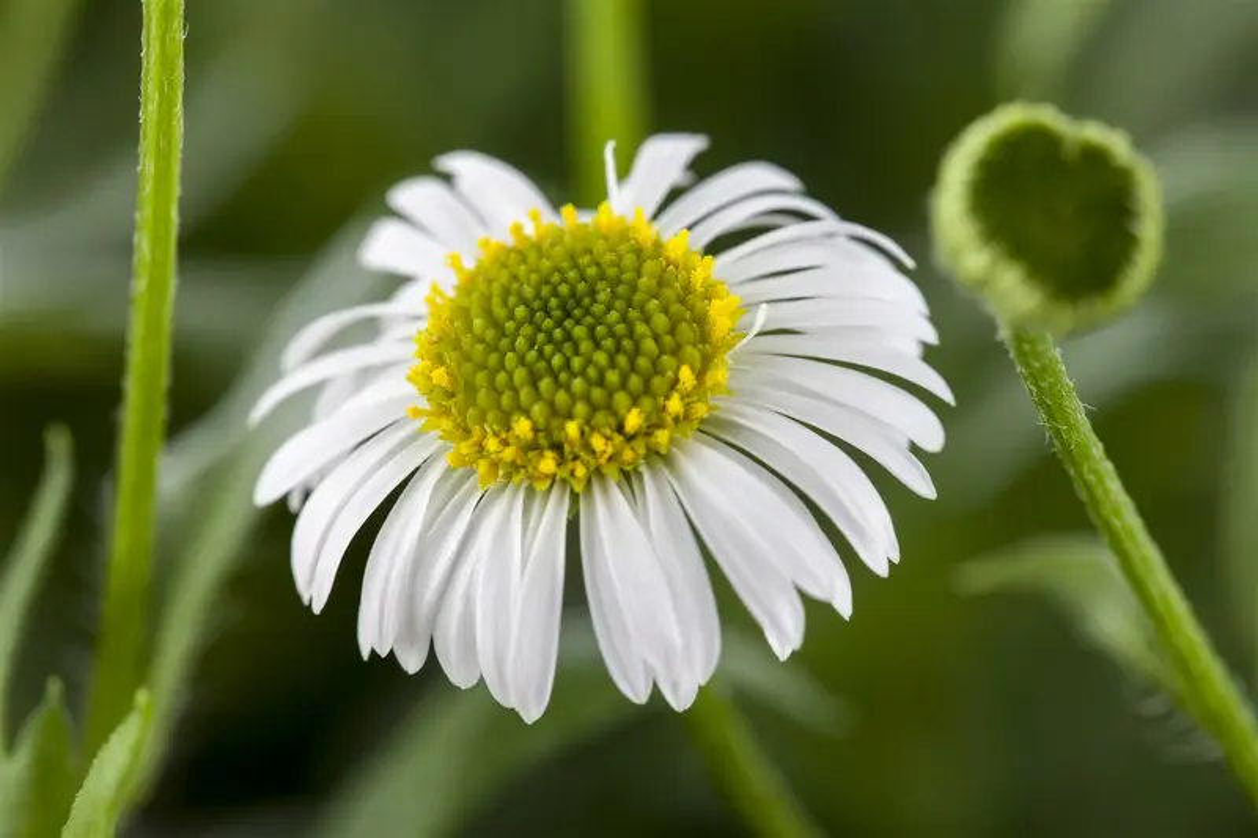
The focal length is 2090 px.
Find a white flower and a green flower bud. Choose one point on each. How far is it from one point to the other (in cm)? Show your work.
White flower: at (606, 419), depth: about 5.8 cm
Green flower bud: at (1048, 217), depth: about 5.0 cm
Gap across the image: about 1.2 cm
Depth gap = 5.8 - 5.0 = 0.8 cm
Straight-line distance = sqrt(gap across the image^2 + depth gap^2) = sqrt(1.2^2 + 0.8^2) = 1.4 cm
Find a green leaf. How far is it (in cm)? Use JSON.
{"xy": [1076, 596], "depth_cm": 6.5}
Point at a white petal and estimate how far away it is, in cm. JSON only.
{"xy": [541, 607], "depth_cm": 5.5}
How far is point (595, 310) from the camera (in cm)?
6.0
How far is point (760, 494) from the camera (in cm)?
5.5
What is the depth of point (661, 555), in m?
0.055
